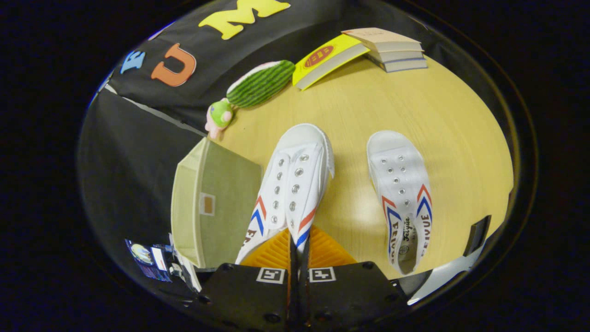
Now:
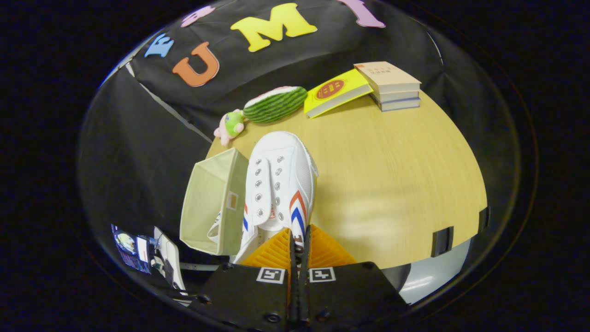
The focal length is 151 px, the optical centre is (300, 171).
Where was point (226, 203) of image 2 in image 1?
[199, 207]
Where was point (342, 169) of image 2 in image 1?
[350, 145]
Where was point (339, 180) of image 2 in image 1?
[347, 161]
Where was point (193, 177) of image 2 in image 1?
[177, 178]
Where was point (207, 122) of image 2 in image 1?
[200, 118]
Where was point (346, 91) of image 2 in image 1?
[338, 52]
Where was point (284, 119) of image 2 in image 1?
[273, 97]
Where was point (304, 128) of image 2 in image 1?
[297, 103]
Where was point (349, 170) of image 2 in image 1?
[359, 145]
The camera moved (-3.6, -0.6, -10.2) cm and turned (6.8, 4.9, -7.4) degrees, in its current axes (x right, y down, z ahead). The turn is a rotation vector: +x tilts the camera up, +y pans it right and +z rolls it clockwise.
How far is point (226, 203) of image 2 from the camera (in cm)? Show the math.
Same point in image 1: (199, 207)
Lens distortion: too large to triangulate
Estimated depth ≈ 27.3 cm
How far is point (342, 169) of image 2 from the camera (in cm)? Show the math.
Same point in image 1: (350, 145)
Lens distortion: small
Corrected for the turn = (350, 145) rotated by (-6.8, -4.9, 7.4) degrees = (337, 169)
Shift in x = 337 - 342 = -5 px, too small to triangulate
Estimated depth ≈ 40.0 cm
